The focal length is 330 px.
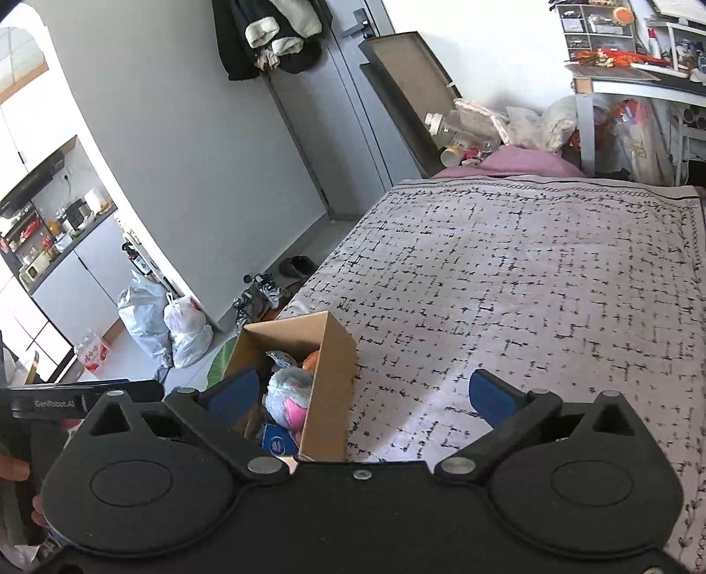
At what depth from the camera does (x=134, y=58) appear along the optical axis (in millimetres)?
873

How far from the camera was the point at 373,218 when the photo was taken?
0.753 meters

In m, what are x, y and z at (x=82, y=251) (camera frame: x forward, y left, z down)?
(1.734, 2.018, -0.292)

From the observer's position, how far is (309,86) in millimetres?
1359

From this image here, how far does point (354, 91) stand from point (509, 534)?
5.062 ft

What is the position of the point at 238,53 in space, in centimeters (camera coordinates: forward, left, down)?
(109.8, 54.3, -104.8)

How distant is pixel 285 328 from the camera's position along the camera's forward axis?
18.09 inches

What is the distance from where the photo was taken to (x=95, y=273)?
6.037ft

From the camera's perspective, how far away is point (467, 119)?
84.1 centimetres

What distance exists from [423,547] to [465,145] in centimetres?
105.3

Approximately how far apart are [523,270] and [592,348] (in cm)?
18.3

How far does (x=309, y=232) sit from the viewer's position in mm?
1839

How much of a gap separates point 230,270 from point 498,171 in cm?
126.0

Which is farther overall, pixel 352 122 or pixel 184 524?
pixel 352 122

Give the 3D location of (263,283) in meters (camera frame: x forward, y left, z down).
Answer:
(1.470, 0.451, -0.038)

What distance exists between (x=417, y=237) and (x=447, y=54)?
0.841 m

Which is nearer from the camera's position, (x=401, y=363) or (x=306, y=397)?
(x=306, y=397)

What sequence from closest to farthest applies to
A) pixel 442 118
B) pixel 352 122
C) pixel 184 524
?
pixel 184 524 → pixel 442 118 → pixel 352 122

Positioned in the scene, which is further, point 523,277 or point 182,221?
point 182,221

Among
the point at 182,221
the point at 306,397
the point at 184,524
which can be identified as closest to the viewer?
the point at 184,524

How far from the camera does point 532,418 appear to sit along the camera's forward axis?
70 mm

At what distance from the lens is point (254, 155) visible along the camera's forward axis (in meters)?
1.496

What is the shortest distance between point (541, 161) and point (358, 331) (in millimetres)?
615
